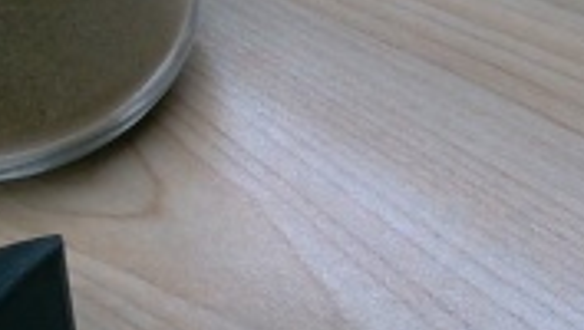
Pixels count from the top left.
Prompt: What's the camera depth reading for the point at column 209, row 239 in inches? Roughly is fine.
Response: 6 in

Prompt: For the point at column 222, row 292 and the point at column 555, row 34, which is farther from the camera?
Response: the point at column 555, row 34

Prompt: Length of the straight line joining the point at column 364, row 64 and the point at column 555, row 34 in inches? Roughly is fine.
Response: 2 in

